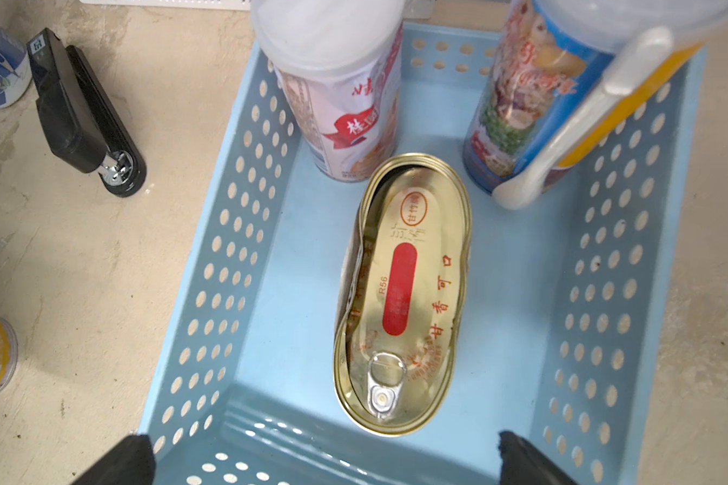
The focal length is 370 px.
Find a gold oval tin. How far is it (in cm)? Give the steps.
Pixel: (410, 241)
Endpoints: (341, 285), (462, 304)
Size in the image = sqrt((462 - 341)**2 + (304 - 285)**2) = 122 px
Actual size ~ 7.0 cm
Distance from the camera = focal length * actual size / size in the image = 370 * 7.0 / 122 = 21.2 cm
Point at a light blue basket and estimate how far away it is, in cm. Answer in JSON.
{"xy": [262, 453], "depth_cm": 24.4}
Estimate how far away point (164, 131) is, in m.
0.316
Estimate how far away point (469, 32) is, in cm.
22.0
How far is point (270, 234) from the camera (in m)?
0.271
